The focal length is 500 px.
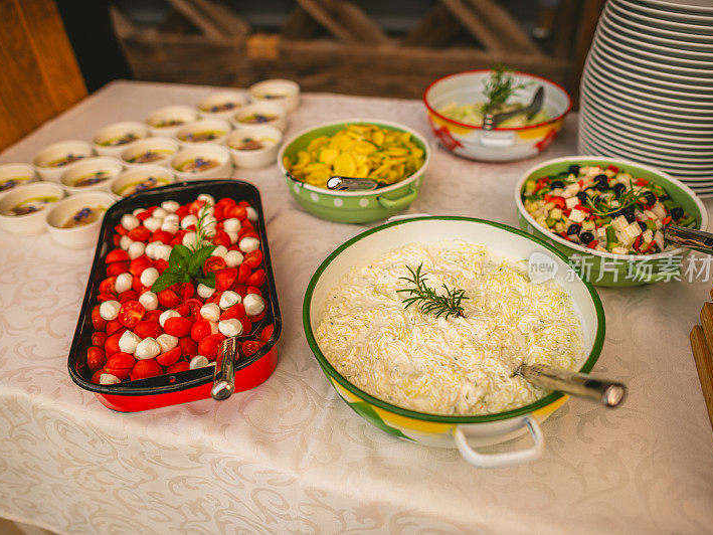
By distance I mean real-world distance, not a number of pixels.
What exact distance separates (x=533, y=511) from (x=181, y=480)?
22.3 inches

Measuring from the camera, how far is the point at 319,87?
3387 mm

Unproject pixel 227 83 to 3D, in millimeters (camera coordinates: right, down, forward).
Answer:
(-925, -1319, 3576)

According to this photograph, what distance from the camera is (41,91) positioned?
168 cm

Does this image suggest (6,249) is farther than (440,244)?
Yes

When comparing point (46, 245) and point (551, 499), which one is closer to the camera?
point (551, 499)

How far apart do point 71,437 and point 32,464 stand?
0.61 feet

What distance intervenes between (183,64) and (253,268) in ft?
10.5

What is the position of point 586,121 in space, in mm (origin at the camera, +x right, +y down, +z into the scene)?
(584, -371, 1276)

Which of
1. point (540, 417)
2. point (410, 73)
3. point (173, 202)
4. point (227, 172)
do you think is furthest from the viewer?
point (410, 73)

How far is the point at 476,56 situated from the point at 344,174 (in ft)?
7.91

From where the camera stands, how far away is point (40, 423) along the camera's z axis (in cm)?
89

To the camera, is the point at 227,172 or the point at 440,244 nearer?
the point at 440,244

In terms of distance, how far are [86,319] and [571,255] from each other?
0.89 metres

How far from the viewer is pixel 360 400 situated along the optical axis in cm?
68

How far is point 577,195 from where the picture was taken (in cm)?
106

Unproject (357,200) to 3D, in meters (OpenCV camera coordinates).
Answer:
(0.00, -0.15, 1.12)

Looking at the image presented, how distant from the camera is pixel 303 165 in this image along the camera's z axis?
123 centimetres

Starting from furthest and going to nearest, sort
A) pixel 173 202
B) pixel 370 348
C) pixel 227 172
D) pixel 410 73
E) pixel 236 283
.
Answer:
pixel 410 73, pixel 227 172, pixel 173 202, pixel 236 283, pixel 370 348

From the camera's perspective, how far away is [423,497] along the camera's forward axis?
28.0 inches

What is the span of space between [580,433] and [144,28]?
4701mm

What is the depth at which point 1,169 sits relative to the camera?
1394 mm

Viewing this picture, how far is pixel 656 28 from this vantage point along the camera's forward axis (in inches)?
41.5
